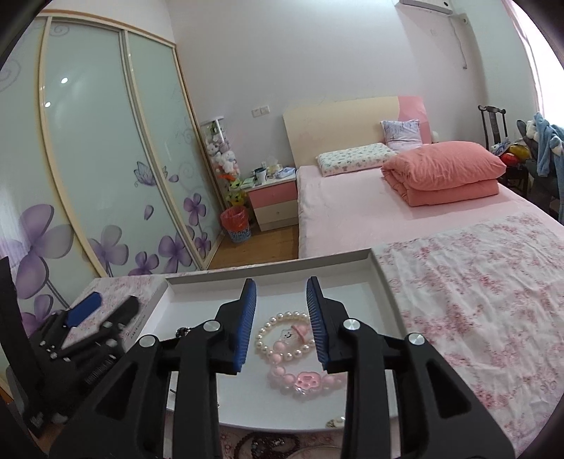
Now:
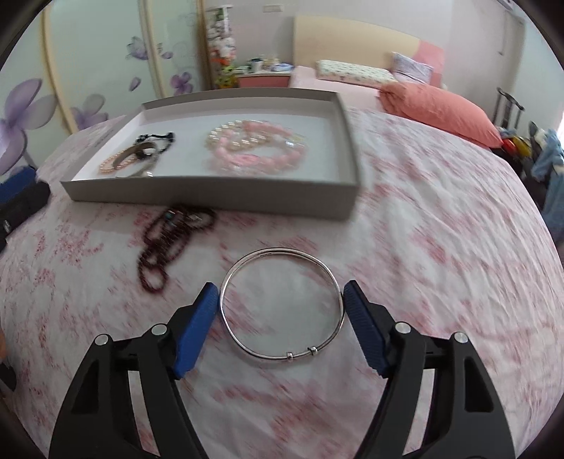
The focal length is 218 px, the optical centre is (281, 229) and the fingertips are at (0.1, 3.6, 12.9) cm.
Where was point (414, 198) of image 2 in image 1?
[465, 357]
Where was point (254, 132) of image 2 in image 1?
[303, 336]
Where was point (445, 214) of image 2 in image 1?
[492, 356]
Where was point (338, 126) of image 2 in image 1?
[380, 287]
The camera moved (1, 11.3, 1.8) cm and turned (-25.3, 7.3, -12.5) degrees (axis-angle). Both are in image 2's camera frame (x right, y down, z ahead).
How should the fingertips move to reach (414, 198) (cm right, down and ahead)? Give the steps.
In image 1: (465, 357)
Lens distortion: too large to triangulate
Estimated depth ≈ 16.9 cm
Right of the camera ≈ 12.0 cm
Down from the camera ≈ -2.7 cm
From the fingertips = (right, down, depth) − fingertips = (12.0, -2.7, 16.9) − (0.1, 3.6, 12.9) = (11.9, -6.3, 4.0) cm
Between the fingers? no
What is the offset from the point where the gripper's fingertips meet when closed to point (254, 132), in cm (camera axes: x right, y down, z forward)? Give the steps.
In image 1: (303, 336)
Lens distortion: too large to triangulate
Estimated depth ≈ 22.0 cm
Right of the camera ≈ -3.0 cm
Down from the camera ≈ -10.5 cm
From the fingertips = (right, down, depth) − fingertips = (-3.0, -10.5, 22.0) − (0.1, 3.6, 12.9) = (-3.1, -14.1, 9.1) cm
Between the fingers? no
